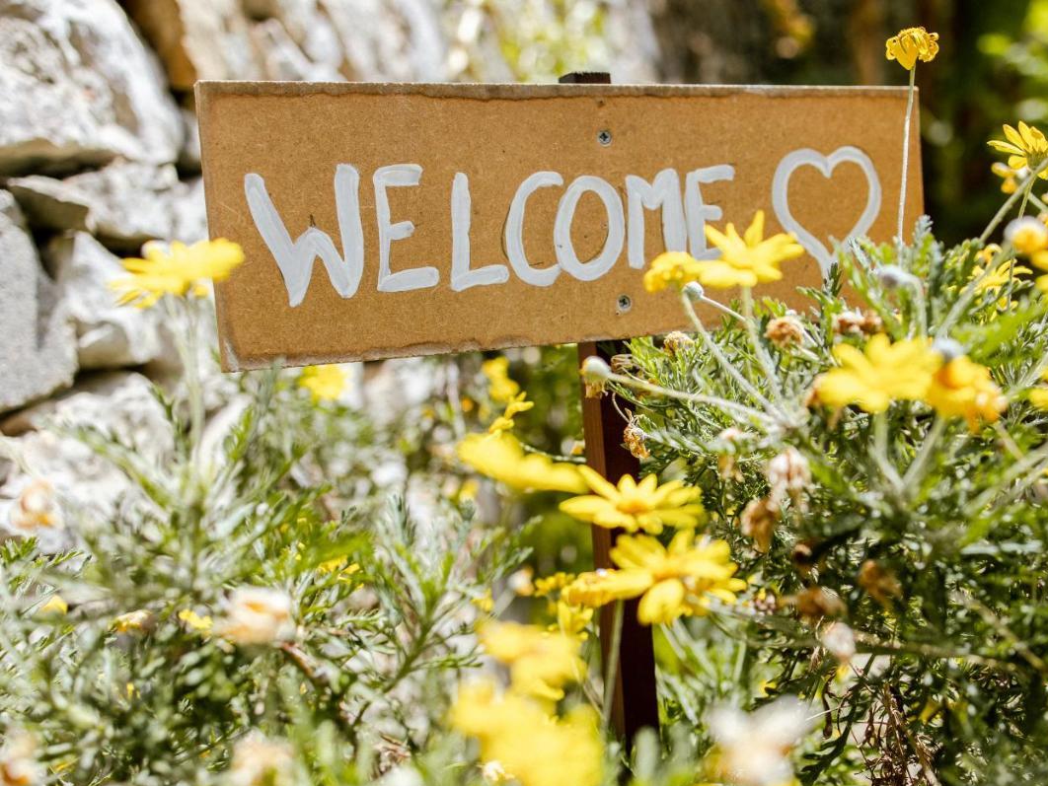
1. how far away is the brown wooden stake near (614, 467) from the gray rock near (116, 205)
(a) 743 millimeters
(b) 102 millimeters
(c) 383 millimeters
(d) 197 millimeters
(c) 383 millimeters
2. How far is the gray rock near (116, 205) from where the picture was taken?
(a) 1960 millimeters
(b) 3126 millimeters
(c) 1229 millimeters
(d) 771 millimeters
(d) 771 millimeters
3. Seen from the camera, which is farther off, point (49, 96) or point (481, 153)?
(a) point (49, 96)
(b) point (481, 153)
(a) point (49, 96)
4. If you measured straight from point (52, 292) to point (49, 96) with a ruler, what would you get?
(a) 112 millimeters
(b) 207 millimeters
(a) 112 millimeters
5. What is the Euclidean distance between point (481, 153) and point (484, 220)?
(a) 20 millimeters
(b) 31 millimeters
(b) 31 millimeters
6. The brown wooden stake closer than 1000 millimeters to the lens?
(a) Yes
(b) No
(a) Yes
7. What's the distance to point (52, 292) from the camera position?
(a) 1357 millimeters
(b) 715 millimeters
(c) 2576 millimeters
(b) 715 millimeters
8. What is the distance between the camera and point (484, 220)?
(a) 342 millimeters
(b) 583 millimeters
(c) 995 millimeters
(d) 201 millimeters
(b) 583 millimeters
